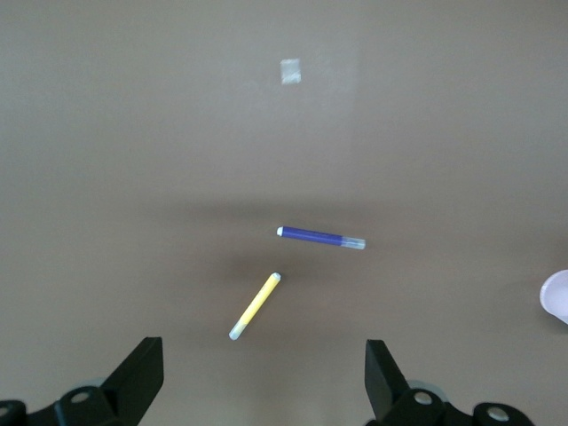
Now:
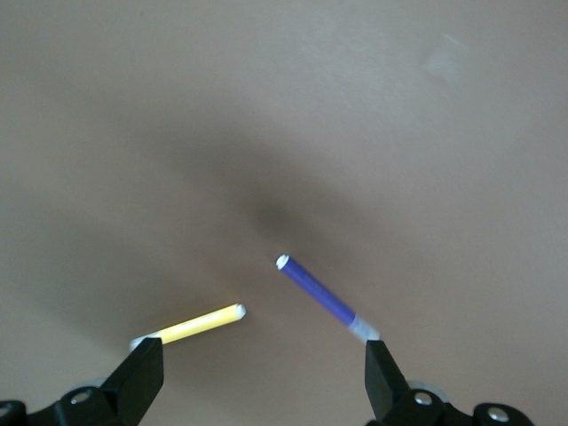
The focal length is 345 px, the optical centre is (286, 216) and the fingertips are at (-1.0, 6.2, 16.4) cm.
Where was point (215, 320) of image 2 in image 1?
[266, 290]
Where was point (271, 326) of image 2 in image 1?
[300, 274]
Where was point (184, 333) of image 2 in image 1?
[253, 310]
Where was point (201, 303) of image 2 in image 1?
[254, 286]
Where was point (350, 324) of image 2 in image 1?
[341, 243]
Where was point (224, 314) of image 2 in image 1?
[268, 284]
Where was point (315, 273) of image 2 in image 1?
[303, 226]
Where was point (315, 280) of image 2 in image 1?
[305, 230]
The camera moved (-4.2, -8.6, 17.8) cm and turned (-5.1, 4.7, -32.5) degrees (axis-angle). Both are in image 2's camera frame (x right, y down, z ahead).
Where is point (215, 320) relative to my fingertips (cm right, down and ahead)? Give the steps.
In image 1: (266, 290)
Lens distortion: small
Corrected for the turn = (266, 290) rotated by (5.1, -4.7, 32.5) degrees = (211, 231)
Parallax in y = 231 - 320 = -89 px
Pixels from centre = 231 - 216 = 15 px
Depth = (focal length × move down - pixels from centre × move ahead) / parallax = (345 × (-8.6) - 15 × 17.8) / (-89) = (-2967 - 267) / (-89) = -3234 / (-89) = 36.3 cm
Right of the camera = (x - centre x) × depth / focal length = (215 - 286) × 36.3 / 345 = -7.5 cm
Down from the camera = (y - centre y) × depth / focal length = (320 - 216) × 36.3 / 345 = 10.9 cm
Offset = (right, down, depth) - fingertips = (-7.5, 10.9, 36.3) - (-1.0, 6.2, 16.4) = (-6.5, 4.7, 19.9) cm
Would the fingertips close on that exact spot? no
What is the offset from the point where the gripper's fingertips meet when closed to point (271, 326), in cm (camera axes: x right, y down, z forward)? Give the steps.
In image 1: (300, 274)
Lens distortion: small
Corrected for the turn = (300, 274) rotated by (5.1, -4.7, 32.5) degrees = (248, 235)
Parallax in y = 235 - 326 = -91 px
Pixels from centre = 235 - 216 = 19 px
Depth = (focal length × move down - pixels from centre × move ahead) / parallax = (345 × (-8.6) - 19 × 17.8) / (-91) = (-2967 - 338.2) / (-91) = -3305.2 / (-91) = 36.3 cm
Right of the camera = (x - centre x) × depth / focal length = (271 - 286) × 36.3 / 345 = -1.6 cm
Down from the camera = (y - centre y) × depth / focal length = (326 - 216) × 36.3 / 345 = 11.6 cm
Offset = (right, down, depth) - fingertips = (-1.6, 11.6, 36.3) - (-1.0, 6.2, 16.4) = (-0.6, 5.4, 19.9) cm
Would the fingertips close on that exact spot? no
